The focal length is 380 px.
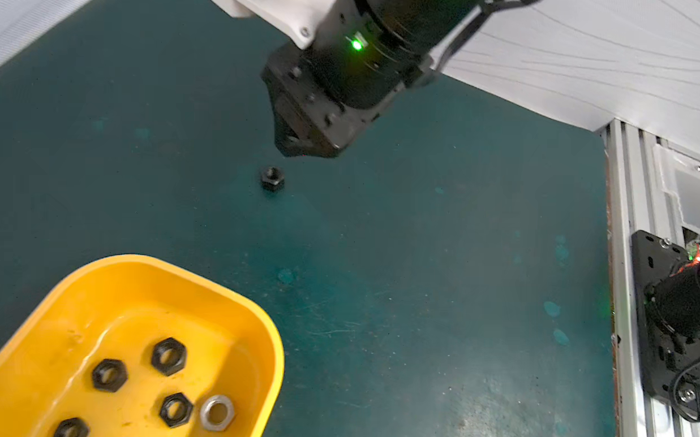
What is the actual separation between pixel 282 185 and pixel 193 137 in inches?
4.40

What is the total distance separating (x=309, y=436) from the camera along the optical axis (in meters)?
0.287

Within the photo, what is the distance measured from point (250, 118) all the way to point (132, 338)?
0.841 ft

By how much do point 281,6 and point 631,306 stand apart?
1.466ft

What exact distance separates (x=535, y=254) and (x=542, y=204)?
0.244 feet

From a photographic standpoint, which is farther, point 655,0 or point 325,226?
point 655,0

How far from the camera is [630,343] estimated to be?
0.388 metres

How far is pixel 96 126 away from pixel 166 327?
0.228 m

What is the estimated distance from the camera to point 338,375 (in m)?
0.316

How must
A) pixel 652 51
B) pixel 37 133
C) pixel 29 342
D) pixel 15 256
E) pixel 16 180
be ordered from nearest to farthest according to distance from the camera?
pixel 29 342 < pixel 15 256 < pixel 16 180 < pixel 37 133 < pixel 652 51

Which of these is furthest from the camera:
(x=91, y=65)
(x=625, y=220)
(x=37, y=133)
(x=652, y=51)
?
(x=652, y=51)

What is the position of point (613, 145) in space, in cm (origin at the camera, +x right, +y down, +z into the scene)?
(38.6, -9.8, 56.4)

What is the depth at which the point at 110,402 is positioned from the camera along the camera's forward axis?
0.273 meters

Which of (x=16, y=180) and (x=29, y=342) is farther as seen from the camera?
(x=16, y=180)

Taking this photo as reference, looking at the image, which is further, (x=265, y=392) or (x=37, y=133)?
(x=37, y=133)

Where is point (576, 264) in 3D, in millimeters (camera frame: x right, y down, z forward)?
(258, 50, 431)

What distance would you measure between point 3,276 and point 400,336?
1.105 ft

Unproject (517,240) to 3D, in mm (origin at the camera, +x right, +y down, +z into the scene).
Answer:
(191, 25, 433)

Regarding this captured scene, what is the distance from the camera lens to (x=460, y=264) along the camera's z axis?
400 mm

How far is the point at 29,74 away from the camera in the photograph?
42.5cm

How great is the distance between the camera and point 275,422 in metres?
0.289

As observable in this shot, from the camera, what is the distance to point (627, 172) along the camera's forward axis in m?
0.534

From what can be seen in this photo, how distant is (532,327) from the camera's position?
0.377 metres
